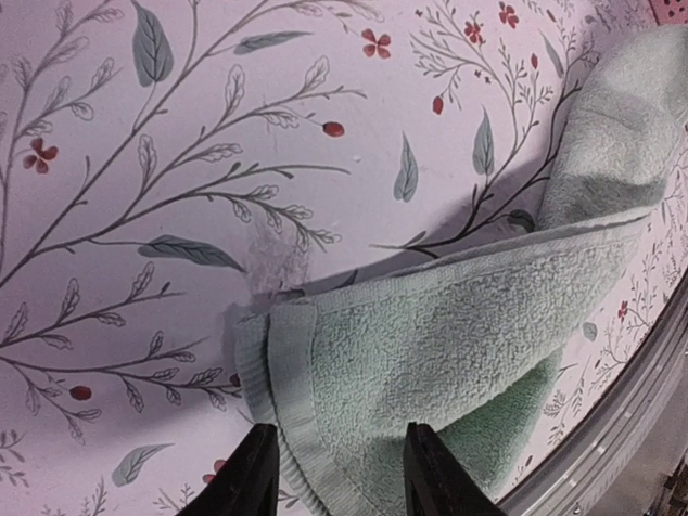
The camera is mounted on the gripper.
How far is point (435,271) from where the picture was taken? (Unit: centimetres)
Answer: 13.3
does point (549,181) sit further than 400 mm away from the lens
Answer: No.
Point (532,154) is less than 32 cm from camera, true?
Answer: Yes.
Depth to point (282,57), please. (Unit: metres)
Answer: 0.115
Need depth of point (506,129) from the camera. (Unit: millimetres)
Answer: 159
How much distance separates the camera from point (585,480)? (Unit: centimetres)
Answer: 24.9
